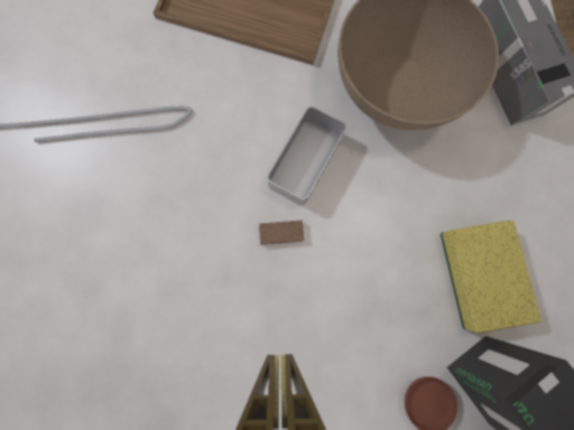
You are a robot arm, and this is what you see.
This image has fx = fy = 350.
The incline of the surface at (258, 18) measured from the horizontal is 0 degrees.
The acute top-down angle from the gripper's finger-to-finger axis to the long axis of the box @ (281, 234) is 4 degrees.
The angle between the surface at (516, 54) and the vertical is 0 degrees.
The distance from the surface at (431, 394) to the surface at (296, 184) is 11.0 inches.
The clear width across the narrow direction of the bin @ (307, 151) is 1.9 inches.
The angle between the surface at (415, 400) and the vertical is 90 degrees.
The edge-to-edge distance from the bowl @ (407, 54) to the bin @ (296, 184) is 0.9 inches.
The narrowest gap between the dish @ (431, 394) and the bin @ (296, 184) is 9.0 inches.
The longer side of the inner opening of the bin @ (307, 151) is 4.0 inches.
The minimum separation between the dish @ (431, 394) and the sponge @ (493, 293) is 2.4 inches.
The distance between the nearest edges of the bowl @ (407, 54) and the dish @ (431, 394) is 10.5 inches.
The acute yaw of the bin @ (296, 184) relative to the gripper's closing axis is 60 degrees.
